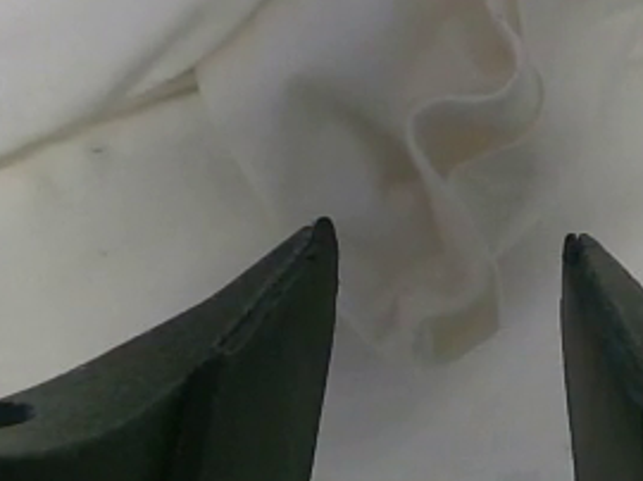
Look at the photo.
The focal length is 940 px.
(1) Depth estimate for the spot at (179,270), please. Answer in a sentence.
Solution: Seen from the camera, the spot at (179,270) lies at a depth of 18.5 cm.
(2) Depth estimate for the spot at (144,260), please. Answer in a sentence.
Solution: Seen from the camera, the spot at (144,260) lies at a depth of 18.3 cm.
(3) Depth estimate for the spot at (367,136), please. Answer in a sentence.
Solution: Seen from the camera, the spot at (367,136) lies at a depth of 18.0 cm.
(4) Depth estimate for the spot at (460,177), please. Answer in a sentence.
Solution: Seen from the camera, the spot at (460,177) lies at a depth of 18.6 cm.
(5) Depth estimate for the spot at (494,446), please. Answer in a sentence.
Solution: Seen from the camera, the spot at (494,446) lies at a depth of 20.8 cm.
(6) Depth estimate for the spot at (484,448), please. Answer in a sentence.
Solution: Seen from the camera, the spot at (484,448) lies at a depth of 20.7 cm.
